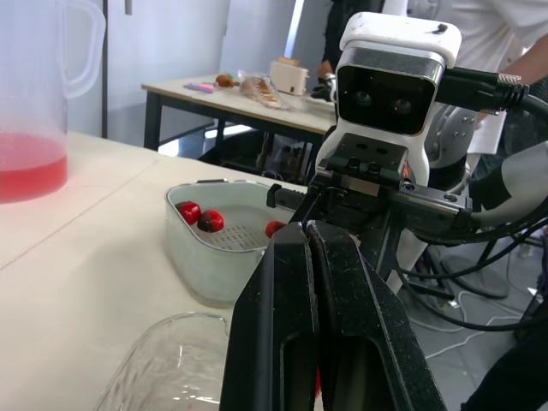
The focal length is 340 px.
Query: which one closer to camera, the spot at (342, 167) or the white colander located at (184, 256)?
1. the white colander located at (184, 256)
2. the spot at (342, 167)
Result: 2
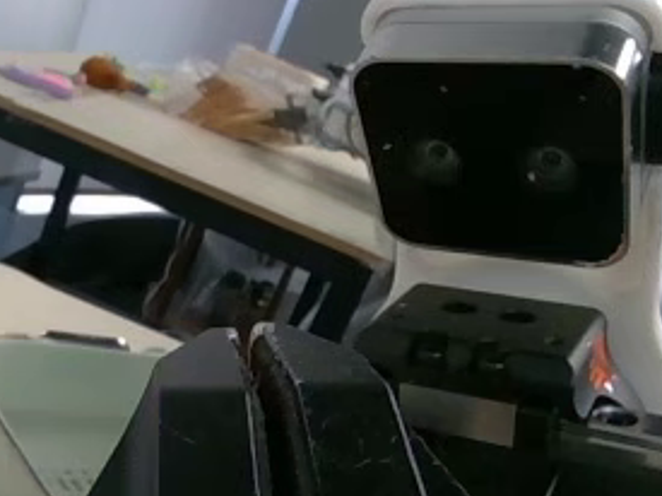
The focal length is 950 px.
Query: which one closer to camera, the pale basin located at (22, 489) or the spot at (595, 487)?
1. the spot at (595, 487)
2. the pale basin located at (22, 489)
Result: 1
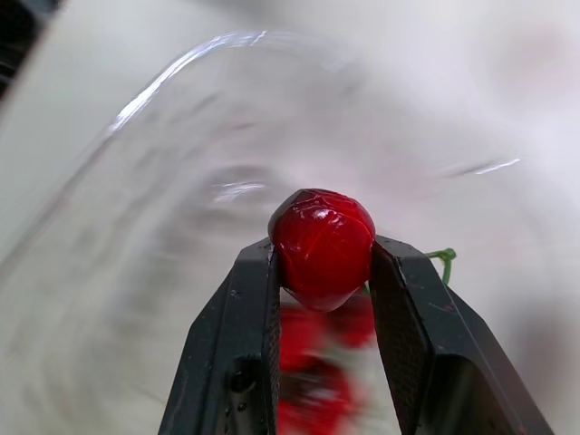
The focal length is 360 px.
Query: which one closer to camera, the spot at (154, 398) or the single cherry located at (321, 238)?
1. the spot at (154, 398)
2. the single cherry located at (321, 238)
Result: 2
